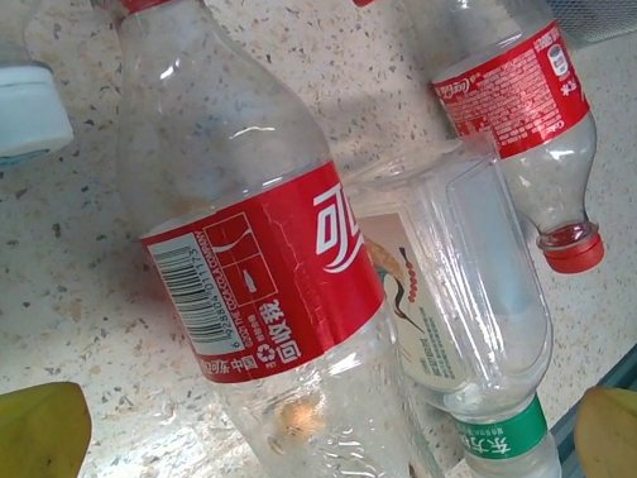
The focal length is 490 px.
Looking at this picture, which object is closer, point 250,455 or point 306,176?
point 306,176

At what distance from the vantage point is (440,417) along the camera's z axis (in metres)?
0.244

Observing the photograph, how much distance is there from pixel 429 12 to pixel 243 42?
0.092m

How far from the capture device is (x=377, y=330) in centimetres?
14.2

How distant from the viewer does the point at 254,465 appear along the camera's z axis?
0.182 meters

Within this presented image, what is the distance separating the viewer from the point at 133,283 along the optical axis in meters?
0.161

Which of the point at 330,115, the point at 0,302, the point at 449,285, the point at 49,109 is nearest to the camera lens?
the point at 49,109

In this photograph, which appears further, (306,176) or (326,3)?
(326,3)

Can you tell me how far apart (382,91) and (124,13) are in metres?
0.131

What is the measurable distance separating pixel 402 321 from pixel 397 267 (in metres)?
0.026

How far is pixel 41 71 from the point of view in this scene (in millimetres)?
113

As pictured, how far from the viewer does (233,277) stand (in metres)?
0.123

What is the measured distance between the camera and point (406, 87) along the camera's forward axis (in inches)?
9.61

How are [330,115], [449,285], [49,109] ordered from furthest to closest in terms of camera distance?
[330,115] > [449,285] > [49,109]

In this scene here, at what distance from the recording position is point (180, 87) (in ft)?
0.431

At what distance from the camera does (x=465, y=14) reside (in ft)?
0.721

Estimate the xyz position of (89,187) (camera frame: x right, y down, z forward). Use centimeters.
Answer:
(-7.2, -1.6, 15.4)

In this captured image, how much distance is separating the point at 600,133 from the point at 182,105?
13.95 inches

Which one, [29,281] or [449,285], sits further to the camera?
[449,285]

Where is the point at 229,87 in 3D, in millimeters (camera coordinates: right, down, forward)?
(-24, -41, 133)

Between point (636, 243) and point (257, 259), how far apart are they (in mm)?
391

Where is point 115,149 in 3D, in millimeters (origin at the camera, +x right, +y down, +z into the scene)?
(-66, -29, 159)
